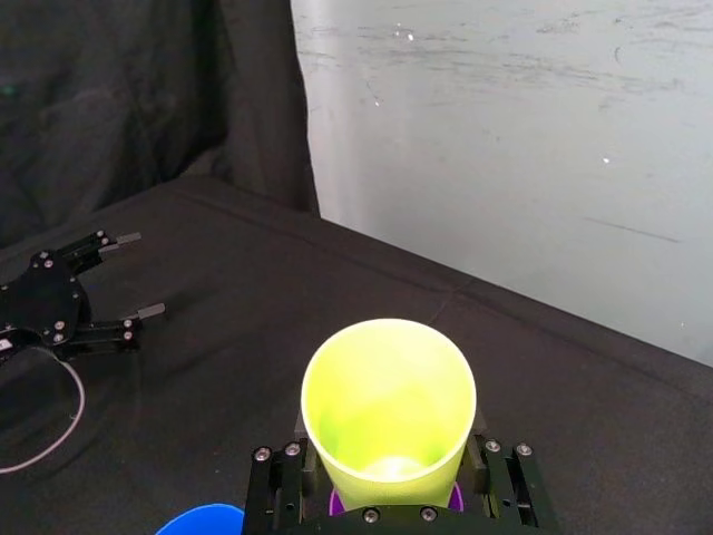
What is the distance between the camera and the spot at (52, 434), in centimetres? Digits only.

36.4

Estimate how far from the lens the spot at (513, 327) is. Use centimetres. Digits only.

40.7

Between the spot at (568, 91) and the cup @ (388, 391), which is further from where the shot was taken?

spot at (568, 91)

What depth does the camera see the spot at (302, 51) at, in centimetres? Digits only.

85.9

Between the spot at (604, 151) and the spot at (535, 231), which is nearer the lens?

spot at (604, 151)

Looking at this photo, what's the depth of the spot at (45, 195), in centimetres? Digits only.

67.1

